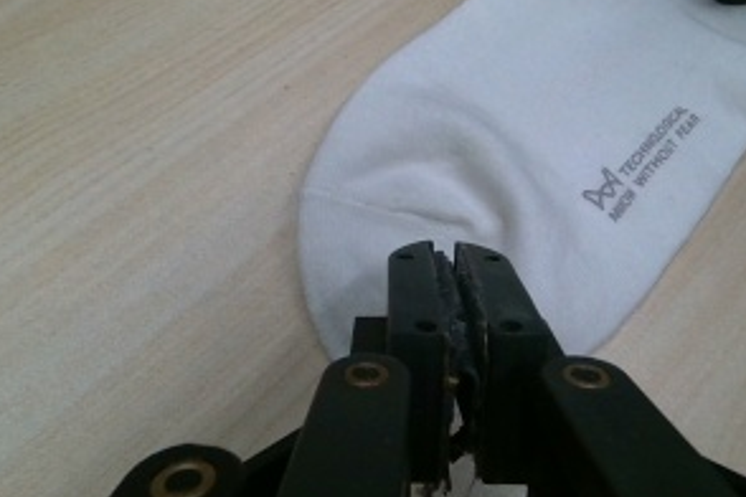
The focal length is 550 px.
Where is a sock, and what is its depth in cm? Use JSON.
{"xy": [541, 138], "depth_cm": 13.4}
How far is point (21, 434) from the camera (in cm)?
9.4
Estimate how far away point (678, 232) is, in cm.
13.0
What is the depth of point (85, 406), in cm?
9.7
